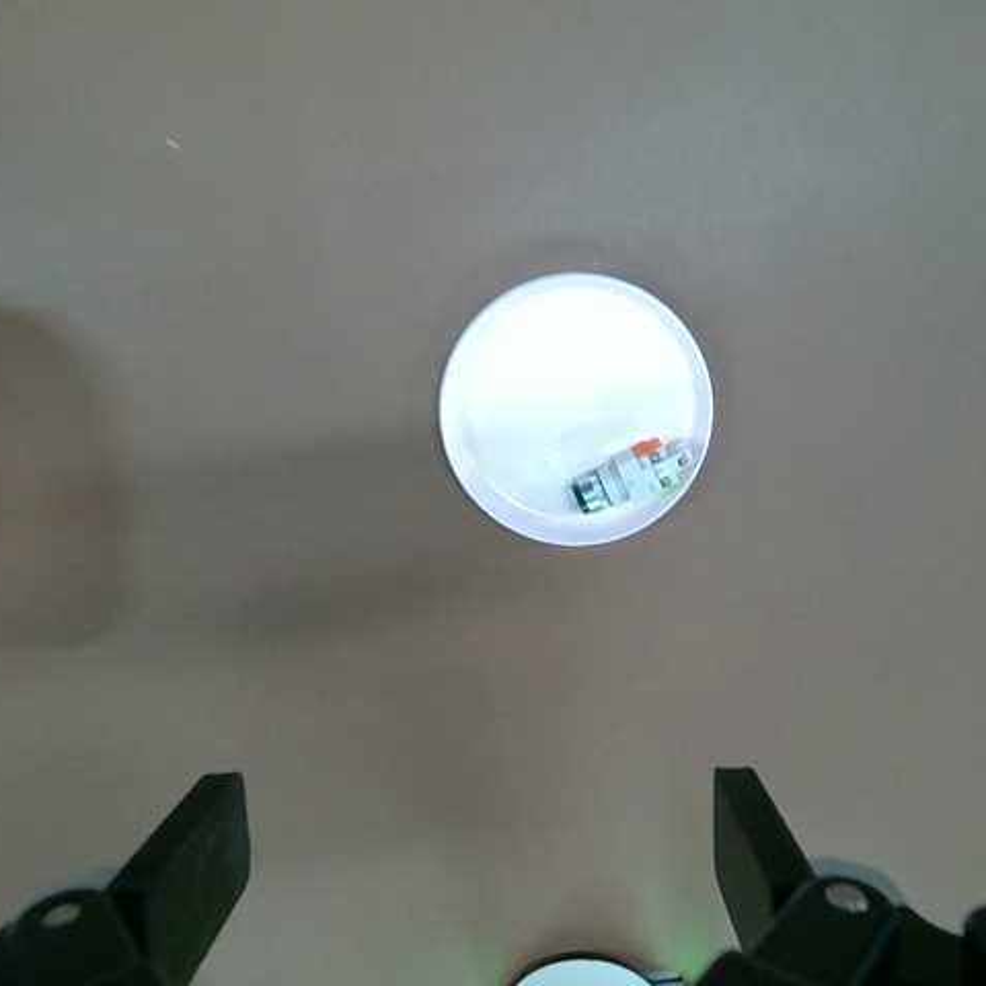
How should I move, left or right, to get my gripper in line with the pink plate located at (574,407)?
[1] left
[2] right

[2]

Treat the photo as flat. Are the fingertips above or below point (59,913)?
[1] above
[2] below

[1]

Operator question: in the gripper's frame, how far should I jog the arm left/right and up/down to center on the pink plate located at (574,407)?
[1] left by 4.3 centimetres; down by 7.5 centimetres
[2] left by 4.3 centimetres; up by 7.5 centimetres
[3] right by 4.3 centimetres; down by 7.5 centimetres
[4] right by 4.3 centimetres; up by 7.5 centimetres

[4]

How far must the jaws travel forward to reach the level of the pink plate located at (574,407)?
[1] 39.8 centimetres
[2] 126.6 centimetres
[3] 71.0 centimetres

[1]

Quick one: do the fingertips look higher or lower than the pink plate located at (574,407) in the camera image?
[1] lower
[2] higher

[1]

